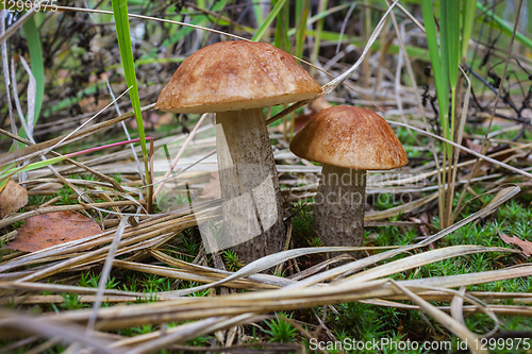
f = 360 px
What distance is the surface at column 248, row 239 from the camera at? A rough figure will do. ~22 cm
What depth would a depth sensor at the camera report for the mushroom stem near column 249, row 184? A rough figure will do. ~22 cm
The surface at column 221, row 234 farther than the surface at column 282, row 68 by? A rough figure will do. ~5 cm
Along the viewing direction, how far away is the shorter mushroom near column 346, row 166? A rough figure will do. ~20 cm
